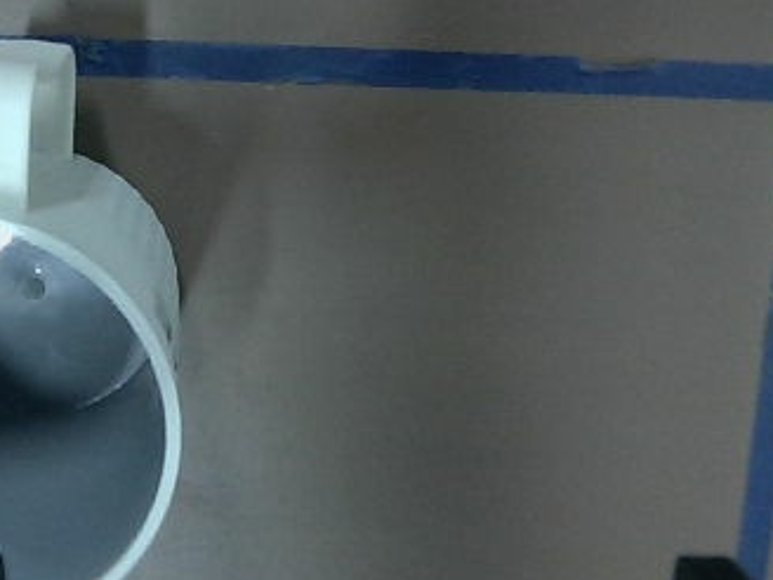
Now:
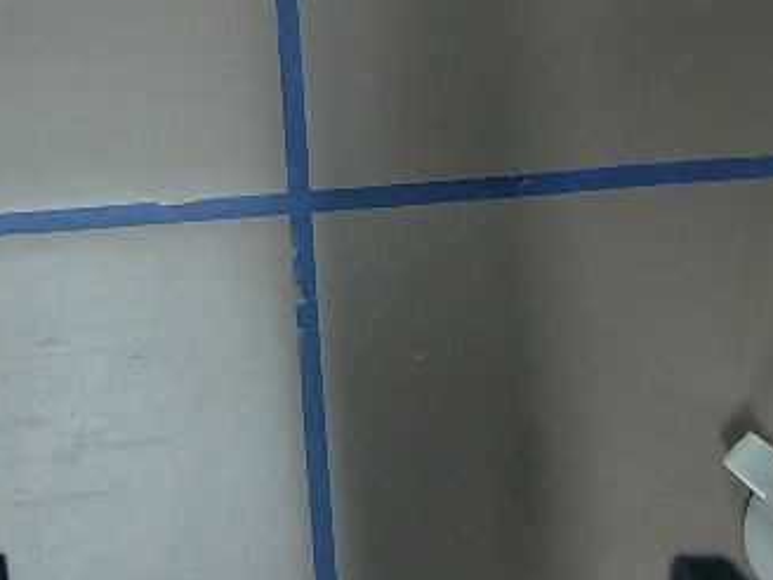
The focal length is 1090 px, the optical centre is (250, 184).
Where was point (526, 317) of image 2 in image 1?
out of view
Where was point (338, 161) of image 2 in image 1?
out of view
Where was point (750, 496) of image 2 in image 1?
out of view
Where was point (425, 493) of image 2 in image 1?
out of view
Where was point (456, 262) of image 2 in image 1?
out of view
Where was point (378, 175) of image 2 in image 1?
out of view
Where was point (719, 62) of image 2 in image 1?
out of view
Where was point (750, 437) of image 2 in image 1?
out of view
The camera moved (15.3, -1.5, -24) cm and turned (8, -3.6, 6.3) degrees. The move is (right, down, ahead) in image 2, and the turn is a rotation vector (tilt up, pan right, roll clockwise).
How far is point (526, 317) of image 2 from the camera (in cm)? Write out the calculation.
Match in image 1: out of view, so can't triangulate
Estimated depth ≈ 49.6 cm
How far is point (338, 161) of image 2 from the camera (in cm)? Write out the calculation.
Match in image 1: out of view, so can't triangulate
Estimated depth ≈ 49.1 cm
